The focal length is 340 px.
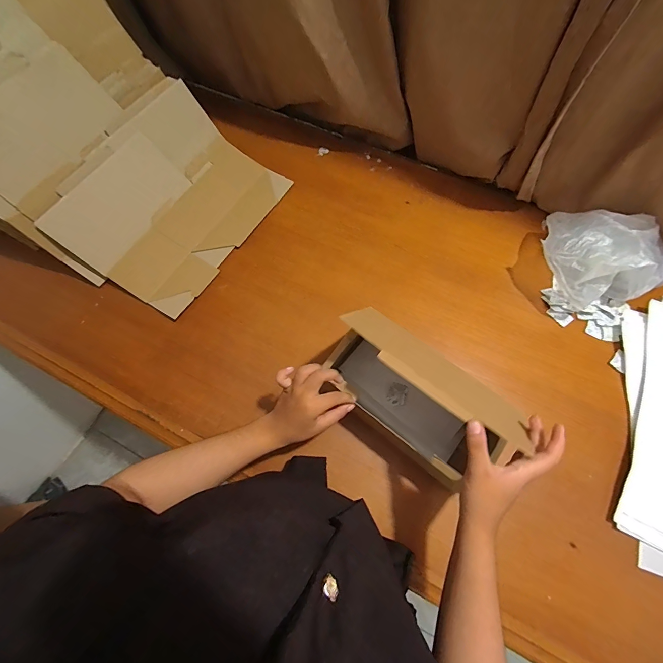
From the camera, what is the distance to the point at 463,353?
0.62m

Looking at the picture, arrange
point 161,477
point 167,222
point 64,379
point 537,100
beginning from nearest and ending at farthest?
point 161,477 < point 537,100 < point 64,379 < point 167,222

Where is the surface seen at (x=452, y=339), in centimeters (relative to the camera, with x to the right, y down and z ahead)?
(23.0, 1.6, 63.8)

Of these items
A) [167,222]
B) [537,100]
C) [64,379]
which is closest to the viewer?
[537,100]

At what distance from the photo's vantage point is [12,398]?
1.01 metres

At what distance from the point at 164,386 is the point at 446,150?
2.440 ft

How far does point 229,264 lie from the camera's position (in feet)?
2.26

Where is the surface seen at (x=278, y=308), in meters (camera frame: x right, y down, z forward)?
(-0.106, -0.046, 0.667)

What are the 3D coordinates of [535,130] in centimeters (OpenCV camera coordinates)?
(33.8, -33.3, 55.7)

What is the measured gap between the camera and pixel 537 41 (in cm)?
47.3

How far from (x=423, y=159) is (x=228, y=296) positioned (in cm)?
55.0

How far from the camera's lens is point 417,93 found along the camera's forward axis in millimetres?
649

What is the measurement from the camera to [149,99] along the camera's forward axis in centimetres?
67.1

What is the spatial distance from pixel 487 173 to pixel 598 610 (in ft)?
2.49

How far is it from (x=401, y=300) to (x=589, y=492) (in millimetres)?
431

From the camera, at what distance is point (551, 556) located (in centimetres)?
49.3

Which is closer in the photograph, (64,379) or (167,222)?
(64,379)

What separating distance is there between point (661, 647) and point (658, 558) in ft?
0.34

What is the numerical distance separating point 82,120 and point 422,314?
0.72 meters

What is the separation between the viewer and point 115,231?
68.0 cm

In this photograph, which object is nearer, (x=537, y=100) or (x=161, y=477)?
(x=161, y=477)

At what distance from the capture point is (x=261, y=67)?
0.75 meters
